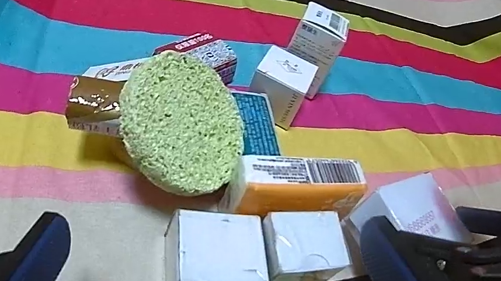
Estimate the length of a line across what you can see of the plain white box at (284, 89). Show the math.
Actual size ≈ 3.8 cm
Edges: (254, 74), (303, 98)
Size in pixels = √((303 - 254)² + (98 - 74)²) = 55 px
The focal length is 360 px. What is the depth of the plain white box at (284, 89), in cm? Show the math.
Distance from the camera = focal length · actual size / size in pixels = 360 · 3.8 / 55 = 24.9 cm
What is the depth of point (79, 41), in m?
0.280
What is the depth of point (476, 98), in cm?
39.0
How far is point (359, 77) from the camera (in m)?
0.337
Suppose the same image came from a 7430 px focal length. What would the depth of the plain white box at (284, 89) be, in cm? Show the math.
Distance from the camera = focal length · actual size / size in pixels = 7430 · 3.8 / 55 = 513.3 cm
